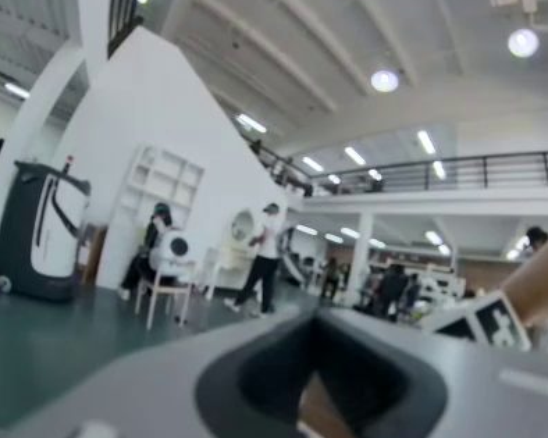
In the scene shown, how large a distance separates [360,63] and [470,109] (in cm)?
313.4

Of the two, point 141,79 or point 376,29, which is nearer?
point 141,79

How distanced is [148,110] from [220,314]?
2941mm

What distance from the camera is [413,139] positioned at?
221.95 inches

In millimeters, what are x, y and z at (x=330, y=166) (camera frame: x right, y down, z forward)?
(2576, -2466, 9267)

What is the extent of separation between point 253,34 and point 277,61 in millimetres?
1036

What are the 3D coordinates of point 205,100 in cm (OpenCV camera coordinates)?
(-118.8, -192.1, 316.1)

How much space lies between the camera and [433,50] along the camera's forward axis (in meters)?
3.202

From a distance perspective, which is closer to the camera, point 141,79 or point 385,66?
point 141,79

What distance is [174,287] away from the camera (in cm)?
185.7

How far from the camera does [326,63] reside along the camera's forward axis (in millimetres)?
4955

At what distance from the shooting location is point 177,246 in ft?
6.172

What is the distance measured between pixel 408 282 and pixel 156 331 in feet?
9.132

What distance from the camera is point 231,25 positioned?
4262 millimetres

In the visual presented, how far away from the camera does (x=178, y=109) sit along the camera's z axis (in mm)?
2911

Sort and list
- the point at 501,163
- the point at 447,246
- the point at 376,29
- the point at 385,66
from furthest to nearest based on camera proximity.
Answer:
the point at 447,246 > the point at 385,66 > the point at 376,29 > the point at 501,163

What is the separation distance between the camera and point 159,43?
8.515ft

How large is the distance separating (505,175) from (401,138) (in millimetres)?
3887

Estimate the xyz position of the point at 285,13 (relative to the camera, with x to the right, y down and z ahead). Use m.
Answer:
(0.076, -4.968, 3.792)

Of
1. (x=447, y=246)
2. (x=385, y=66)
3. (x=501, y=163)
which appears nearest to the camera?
(x=501, y=163)

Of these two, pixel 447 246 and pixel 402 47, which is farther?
pixel 447 246

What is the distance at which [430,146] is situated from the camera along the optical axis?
18.326 feet

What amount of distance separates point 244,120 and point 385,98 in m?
5.289
